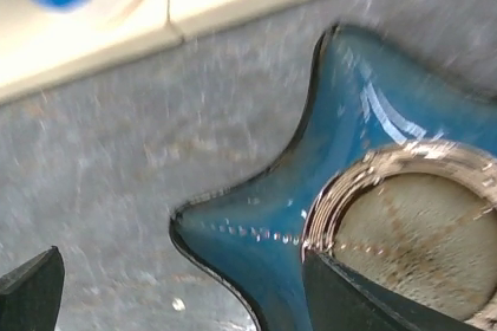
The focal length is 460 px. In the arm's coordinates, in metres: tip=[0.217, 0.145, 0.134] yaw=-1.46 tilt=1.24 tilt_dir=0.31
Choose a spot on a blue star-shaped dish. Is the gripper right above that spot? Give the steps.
Blue star-shaped dish: pixel (374, 98)
Spot straight below the gripper: (282, 291)
Gap right in the picture ~ 0.057 m
Gap up in the picture ~ 0.088 m
Picture right, in the arm's axes = (cos(yaw), sin(yaw)) = (cos(-1.46), sin(-1.46)) = (0.111, -0.994)
Picture up, in the arm's axes = (-sin(yaw), cos(yaw)) = (0.994, 0.111)
Move = gap right * picture right + gap up * picture up = 0.057 * (0.111, -0.994) + 0.088 * (0.994, 0.111) = (0.094, -0.047) m
New position = tip + move = (0.217, 0.145) + (0.094, -0.047) = (0.311, 0.098) m
Length of the move = sqrt(0.094**2 + (-0.047)**2) = 0.105 m
Lined up (within 0.02 m)? 0.105 >= 0.02, so no
